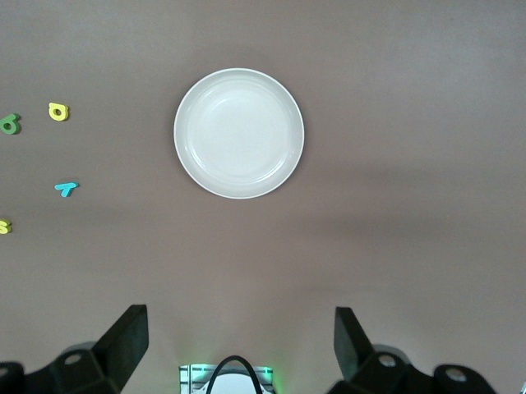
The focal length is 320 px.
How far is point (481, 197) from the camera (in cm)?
55.4
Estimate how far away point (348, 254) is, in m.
0.582
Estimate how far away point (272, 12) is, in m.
0.452
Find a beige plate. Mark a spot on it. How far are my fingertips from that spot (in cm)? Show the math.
Where the fingertips would meet: pixel (244, 313), depth ≈ 16.4 cm
Beige plate: pixel (238, 133), depth ≈ 50.1 cm
Forward = object depth − fingertip depth = 50.1 − 16.4 = 33.7 cm
Right of the fingertips ≈ -3.1 cm
Down from the fingertips ≈ -16.2 cm
Total distance = √(forward² + right² + down²) = √(33.7² + (-3.1)² + (-16.2)²) = 37.5 cm
